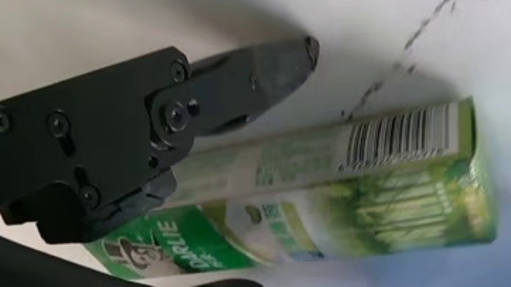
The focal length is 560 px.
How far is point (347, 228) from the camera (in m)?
0.157
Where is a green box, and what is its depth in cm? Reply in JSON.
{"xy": [391, 183], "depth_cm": 14.5}
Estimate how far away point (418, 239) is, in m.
0.155
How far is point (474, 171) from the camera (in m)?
0.137
